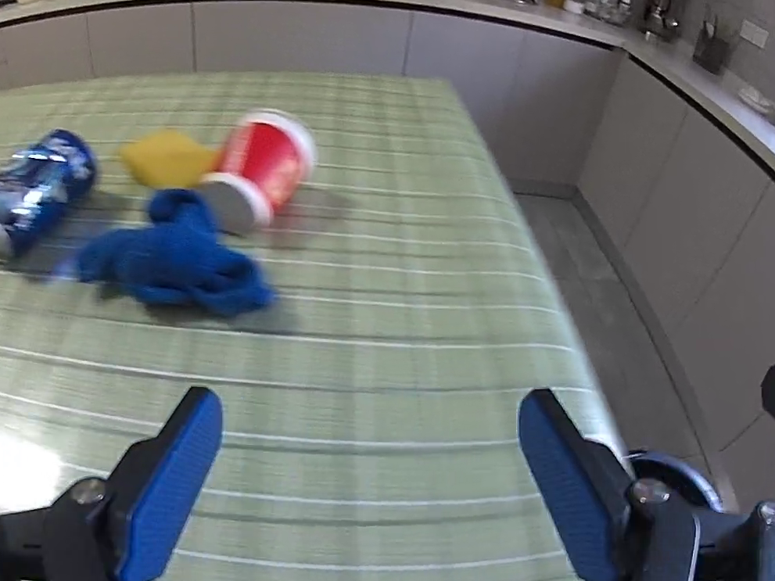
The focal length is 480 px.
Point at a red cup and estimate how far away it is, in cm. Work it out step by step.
Position in the image: (267, 154)
Opposite edges: (224, 145), (289, 198)
Size in pixels = √((289 − 224)² + (198 − 145)²) = 84 px
True size ≈ 6.3 cm
Distance from the camera = focal length × true size ÷ size in pixels = 480 × 6.3 ÷ 84 = 36.0 cm
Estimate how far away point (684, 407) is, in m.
1.24
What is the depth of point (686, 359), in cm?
126.3
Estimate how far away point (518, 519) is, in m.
0.21
